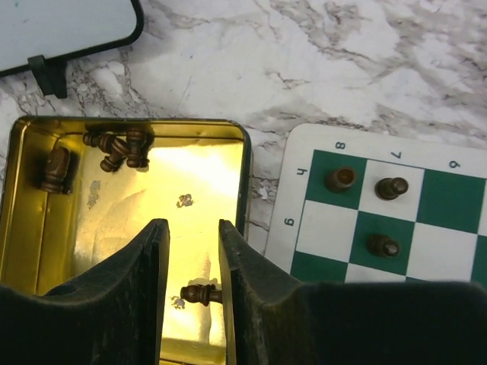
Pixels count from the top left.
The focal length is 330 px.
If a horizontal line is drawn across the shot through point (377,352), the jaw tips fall above it.
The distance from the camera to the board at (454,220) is 0.22 m.
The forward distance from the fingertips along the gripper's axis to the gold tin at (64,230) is 0.07 m.
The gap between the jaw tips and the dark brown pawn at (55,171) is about 0.16 m.
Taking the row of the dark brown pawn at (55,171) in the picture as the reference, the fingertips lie below it.
